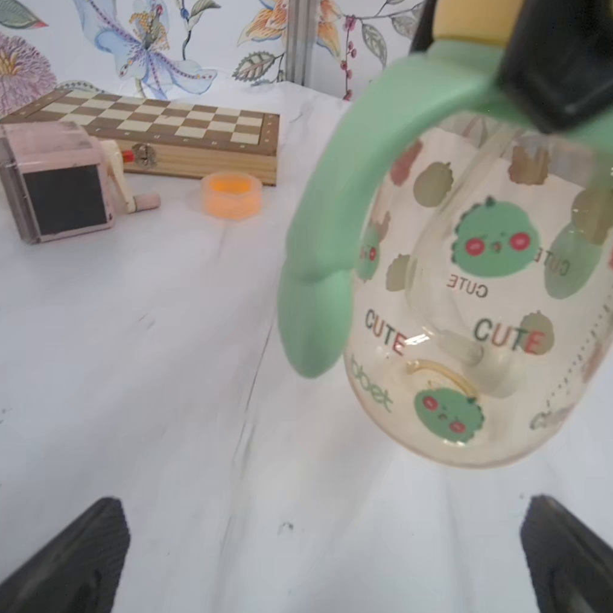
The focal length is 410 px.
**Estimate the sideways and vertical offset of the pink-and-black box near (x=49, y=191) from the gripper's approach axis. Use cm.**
Left: 17.9 cm, then up: 2.5 cm

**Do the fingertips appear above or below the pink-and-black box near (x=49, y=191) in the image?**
Below

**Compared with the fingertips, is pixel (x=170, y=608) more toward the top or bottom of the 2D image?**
Bottom

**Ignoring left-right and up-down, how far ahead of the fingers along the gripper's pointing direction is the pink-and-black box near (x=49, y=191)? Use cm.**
19.6 cm

